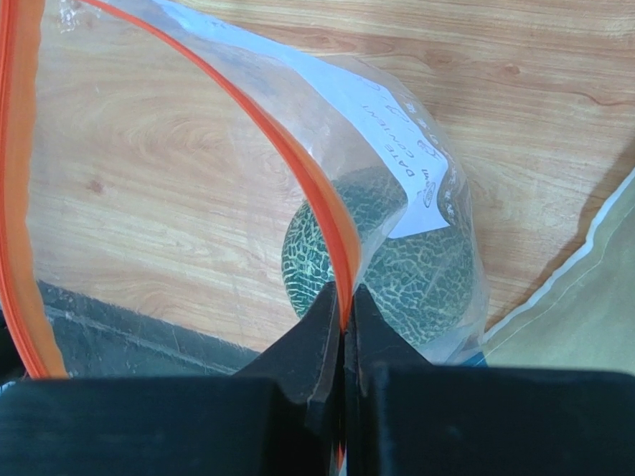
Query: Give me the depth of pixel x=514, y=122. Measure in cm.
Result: 30.5 cm.
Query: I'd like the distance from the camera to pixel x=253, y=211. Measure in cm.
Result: 39.2 cm.
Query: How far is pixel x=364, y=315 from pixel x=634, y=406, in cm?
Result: 8.1 cm.
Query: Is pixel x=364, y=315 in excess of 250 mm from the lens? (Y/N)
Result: N.
